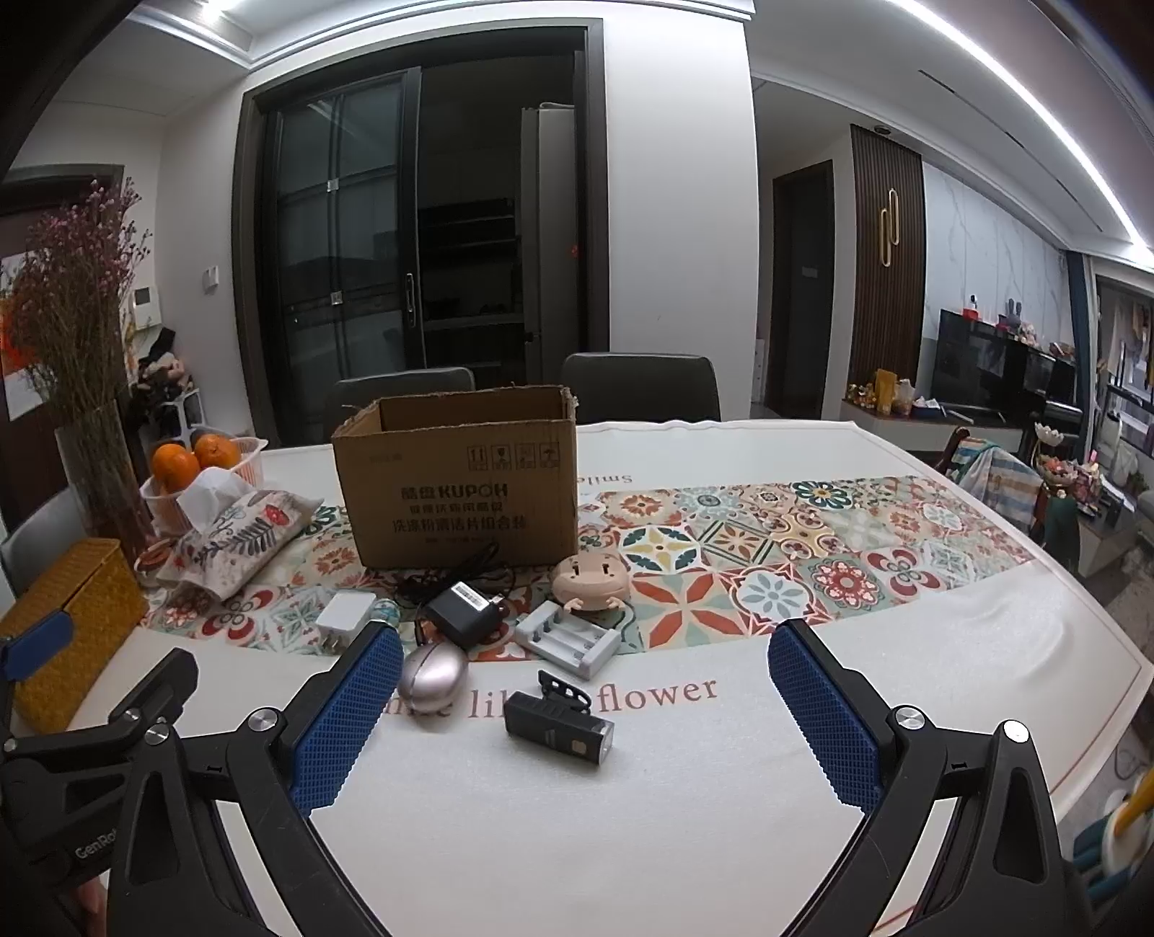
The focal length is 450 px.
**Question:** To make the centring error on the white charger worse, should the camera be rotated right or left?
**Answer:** right

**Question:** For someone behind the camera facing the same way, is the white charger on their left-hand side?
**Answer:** yes

